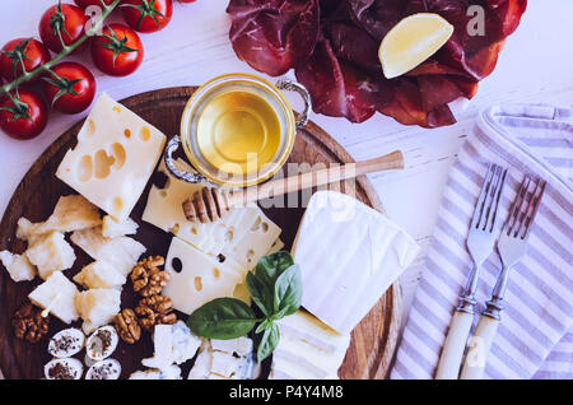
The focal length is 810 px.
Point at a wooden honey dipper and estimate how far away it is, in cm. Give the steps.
Location: (227, 201)
Edges: (183, 212), (403, 158)
Span in the image = √((403 - 183)² + (212 - 158)²) = 227 px
Physical span ≈ 15.7 cm
Distance from the camera = focal length · physical span / span in the image = 810 · 15.7 / 227 = 56.0 cm
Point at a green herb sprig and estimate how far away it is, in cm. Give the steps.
Location: (264, 294)
Edges: (208, 338), (299, 273)
Span in the image = √((299 - 208)² + (338 - 273)²) = 112 px
Physical span ≈ 7.7 cm
Distance from the camera = focal length · physical span / span in the image = 810 · 7.7 / 112 = 55.7 cm
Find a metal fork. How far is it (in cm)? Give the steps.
Location: (479, 256)
Edges: (446, 378), (497, 167)
Span in the image = √((497 - 446)² + (378 - 167)²) = 217 px
Physical span ≈ 15.7 cm
Distance from the camera = focal length · physical span / span in the image = 810 · 15.7 / 217 = 58.6 cm
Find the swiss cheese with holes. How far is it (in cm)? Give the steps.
Location: (215, 234)
Edges: (149, 195), (269, 248)
Span in the image = √((269 - 149)² + (248 - 195)²) = 131 px
Physical span ≈ 9.4 cm
Distance from the camera = focal length · physical span / span in the image = 810 · 9.4 / 131 = 58.1 cm
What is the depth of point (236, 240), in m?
0.58
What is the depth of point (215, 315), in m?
0.56
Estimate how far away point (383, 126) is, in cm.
60.6
